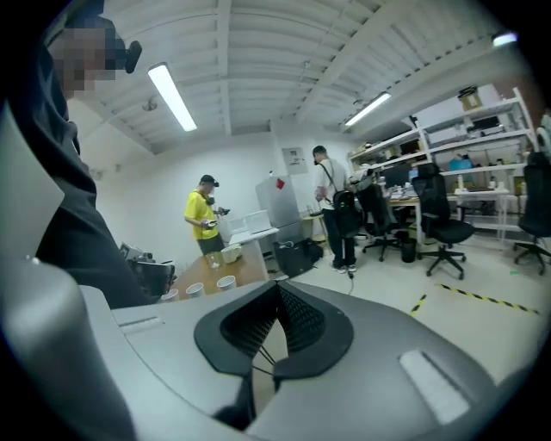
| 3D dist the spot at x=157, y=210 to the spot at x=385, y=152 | 4.9 m |
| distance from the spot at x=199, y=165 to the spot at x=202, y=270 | 2.2 m |
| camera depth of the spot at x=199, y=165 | 2.2 m |
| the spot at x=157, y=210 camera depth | 2.0 m |
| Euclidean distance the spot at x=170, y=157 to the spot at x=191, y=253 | 2.0 m |
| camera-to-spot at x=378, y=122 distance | 2.2 m |
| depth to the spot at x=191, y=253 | 2.2 m |
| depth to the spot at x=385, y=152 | 2.2 m |
